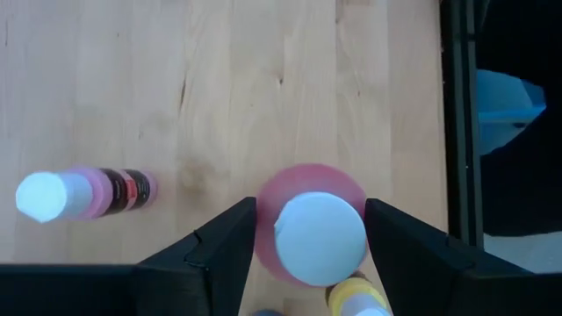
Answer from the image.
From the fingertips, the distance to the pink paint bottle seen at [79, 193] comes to 13 cm.
